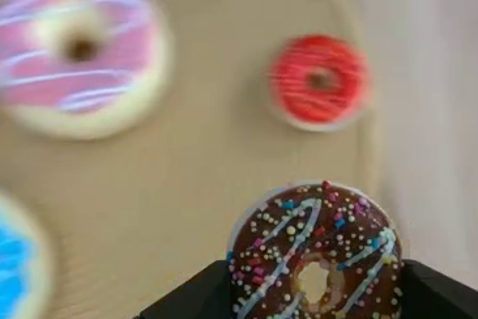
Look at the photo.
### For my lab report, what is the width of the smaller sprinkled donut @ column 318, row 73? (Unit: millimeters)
47

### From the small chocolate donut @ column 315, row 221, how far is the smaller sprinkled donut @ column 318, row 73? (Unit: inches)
5.1

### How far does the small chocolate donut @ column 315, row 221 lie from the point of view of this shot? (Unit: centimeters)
9.8

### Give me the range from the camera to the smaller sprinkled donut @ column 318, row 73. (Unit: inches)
8.2

